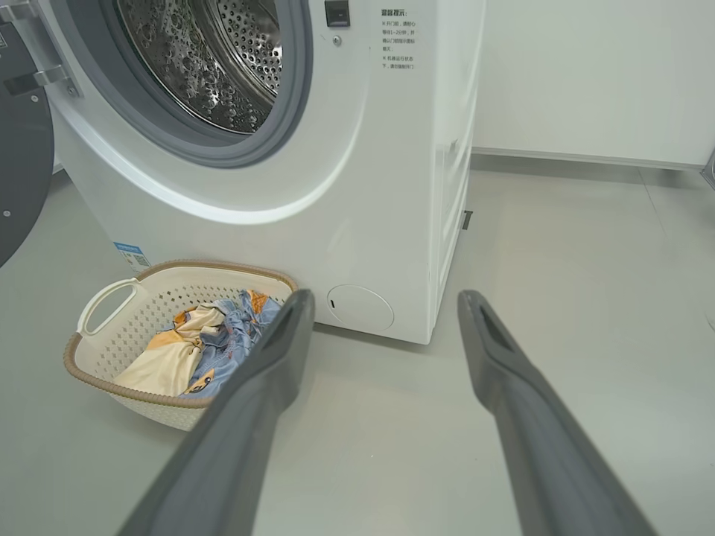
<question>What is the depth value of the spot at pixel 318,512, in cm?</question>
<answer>Along the camera's viewing axis, the spot at pixel 318,512 is 43.0 cm out.</answer>
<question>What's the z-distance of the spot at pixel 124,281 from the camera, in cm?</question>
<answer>The depth of the spot at pixel 124,281 is 56.6 cm.</answer>
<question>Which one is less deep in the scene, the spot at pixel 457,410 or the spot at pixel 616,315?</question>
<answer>Looking at the spot at pixel 457,410 and the spot at pixel 616,315, the camera sits closer to the spot at pixel 457,410.</answer>
